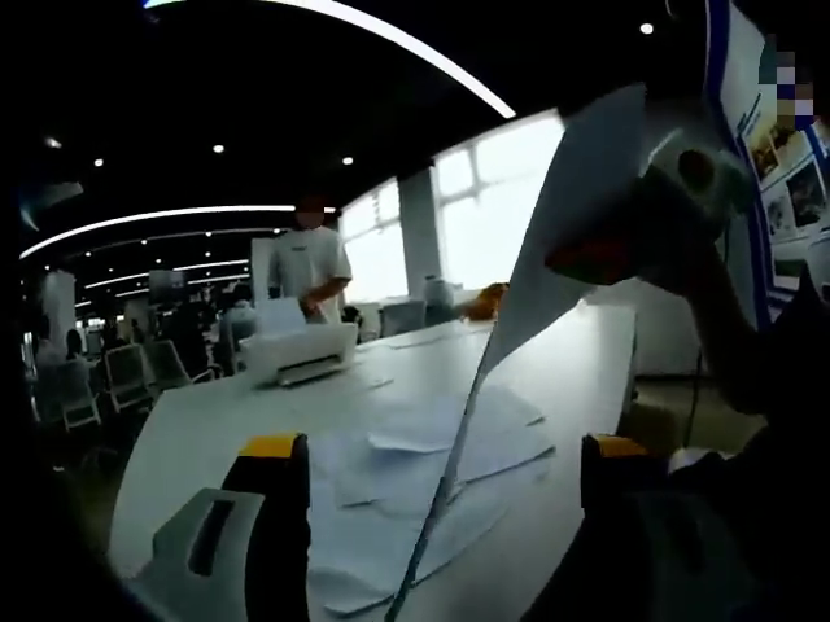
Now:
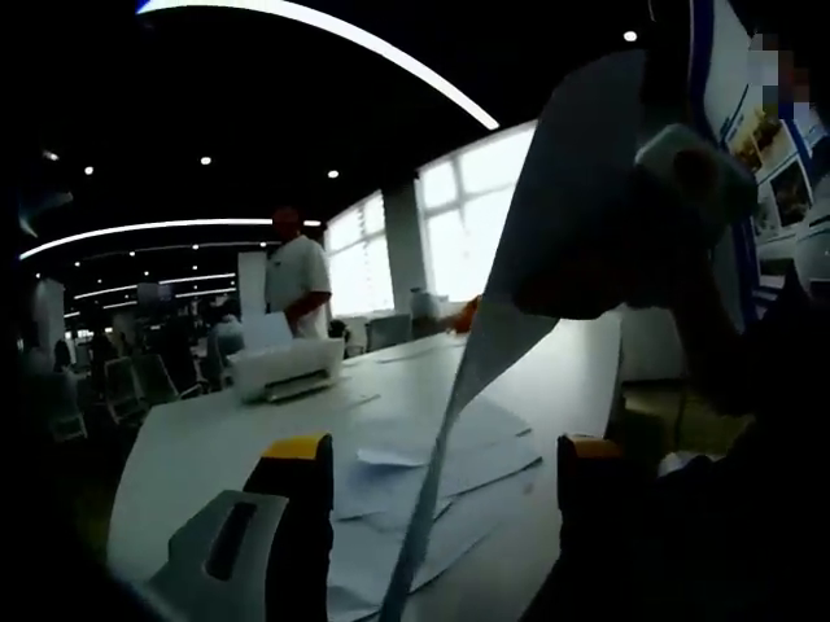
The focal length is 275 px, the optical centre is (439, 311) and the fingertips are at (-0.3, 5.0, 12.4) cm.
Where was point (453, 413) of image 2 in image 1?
[472, 394]
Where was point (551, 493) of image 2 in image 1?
[570, 487]
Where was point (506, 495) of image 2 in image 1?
[517, 484]
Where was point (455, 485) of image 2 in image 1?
[466, 472]
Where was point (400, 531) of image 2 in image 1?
[411, 518]
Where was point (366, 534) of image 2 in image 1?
[375, 520]
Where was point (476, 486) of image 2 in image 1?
[487, 474]
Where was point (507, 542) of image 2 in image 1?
[517, 531]
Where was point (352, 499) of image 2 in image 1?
[360, 484]
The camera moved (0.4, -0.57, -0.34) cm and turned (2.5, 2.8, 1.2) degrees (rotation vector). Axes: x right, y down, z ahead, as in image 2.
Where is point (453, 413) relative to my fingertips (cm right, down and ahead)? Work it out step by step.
In image 1: (472, 394)
Lens distortion: small
With the camera's turn undone = (472, 394) rotated by (-2.5, -2.8, -1.2) degrees = (461, 406)
Parallax in x = 461 - 453 = 8 px, too small to triangulate
Estimated depth: about 13.9 cm
Right of the camera: about 0.7 cm
Down from the camera: about 5.5 cm
From the fingertips = (right, down, depth) - fingertips = (0.7, 5.5, 13.9) - (-0.3, 5.0, 12.4) = (1.0, 0.5, 1.5) cm
Between the fingers? maybe
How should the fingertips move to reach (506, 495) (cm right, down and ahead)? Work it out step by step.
In image 1: (517, 484)
Lens distortion: too large to triangulate
Estimated depth: about 26.2 cm
Right of the camera: about 7.9 cm
Down from the camera: about 21.7 cm
From the fingertips = (right, down, depth) - fingertips = (7.9, 21.7, 26.2) - (-0.3, 5.0, 12.4) = (8.2, 16.7, 13.8) cm
Between the fingers? no
